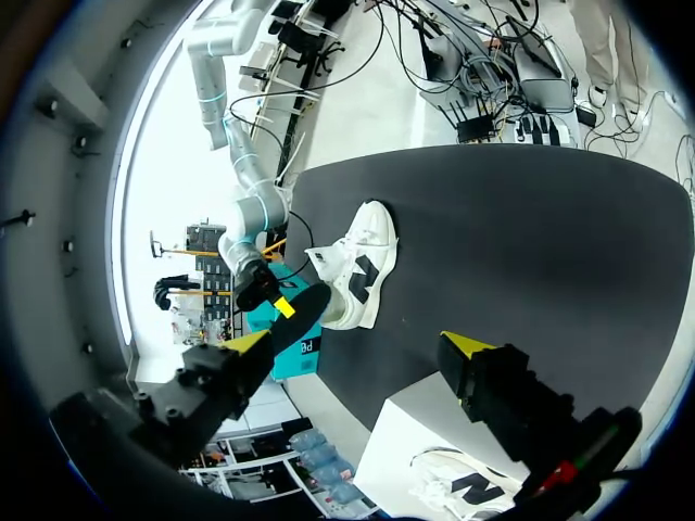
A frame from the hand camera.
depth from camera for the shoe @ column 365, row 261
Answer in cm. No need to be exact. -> about 45 centimetres
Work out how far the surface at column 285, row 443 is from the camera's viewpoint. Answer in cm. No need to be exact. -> about 205 centimetres
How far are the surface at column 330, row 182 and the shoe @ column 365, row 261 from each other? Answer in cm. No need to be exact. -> about 35 centimetres
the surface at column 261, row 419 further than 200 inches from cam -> no
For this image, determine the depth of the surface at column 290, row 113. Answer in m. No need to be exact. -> about 3.07 metres
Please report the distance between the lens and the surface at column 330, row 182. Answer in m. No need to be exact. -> about 0.69 metres
